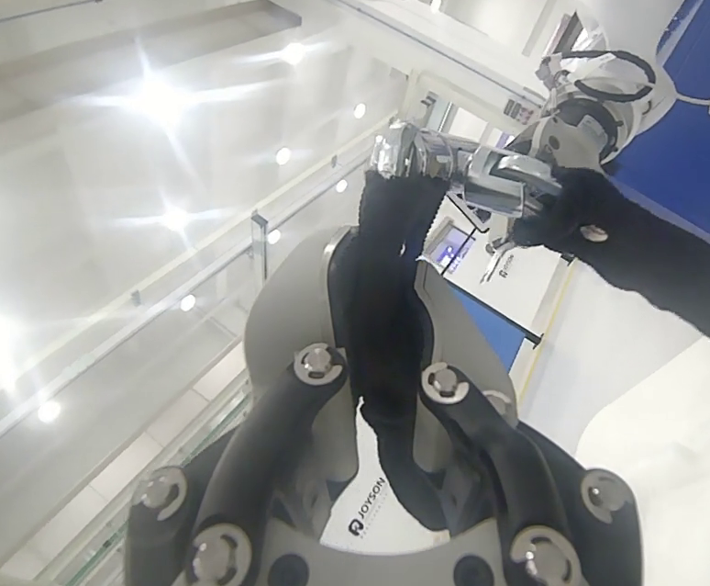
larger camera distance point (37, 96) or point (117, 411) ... point (117, 411)
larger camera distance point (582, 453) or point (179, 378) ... point (179, 378)
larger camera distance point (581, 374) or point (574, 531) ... point (581, 374)
